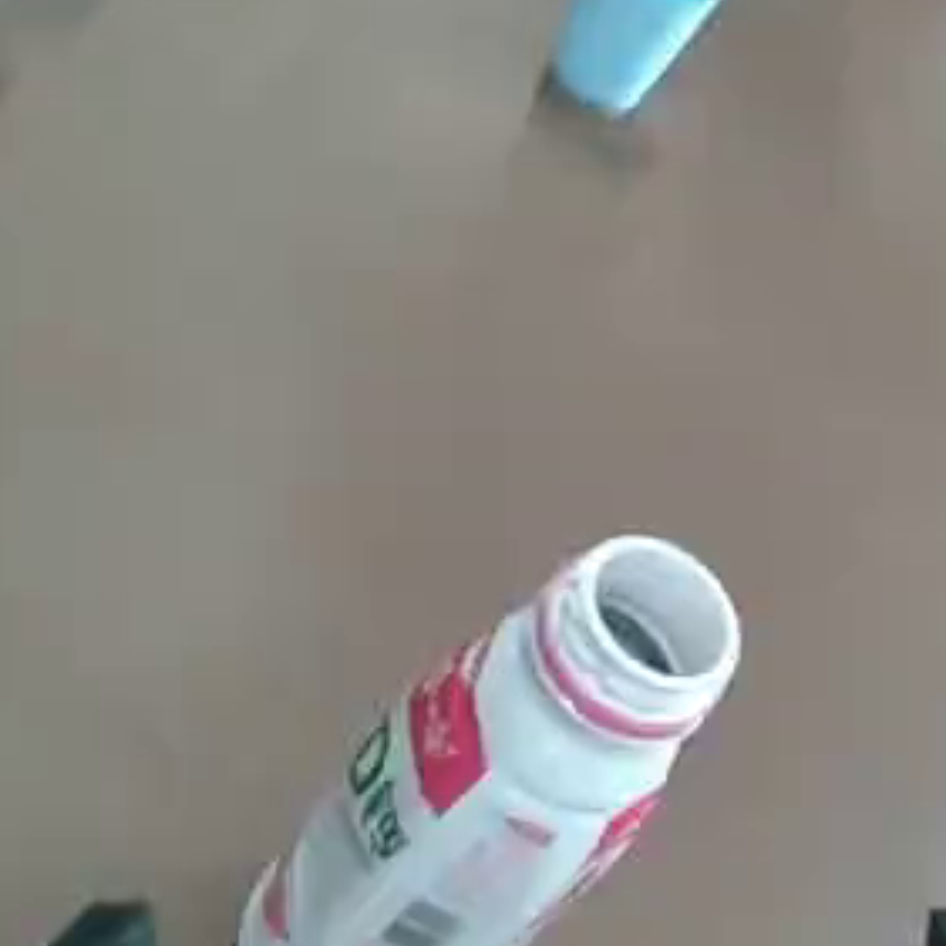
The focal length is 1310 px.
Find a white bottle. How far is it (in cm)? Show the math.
Position in the image: (486, 806)
Endpoints: (394, 703), (578, 894)
Span in pixels = sqrt((578 - 394)^2 + (894 - 703)^2) = 265 px
Real span ≈ 5.9 cm
Depth = focal length * real span / span in pixels = 1310 * 5.9 / 265 = 29.2 cm
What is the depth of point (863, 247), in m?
0.80
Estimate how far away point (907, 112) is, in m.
0.96
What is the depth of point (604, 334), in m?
0.63
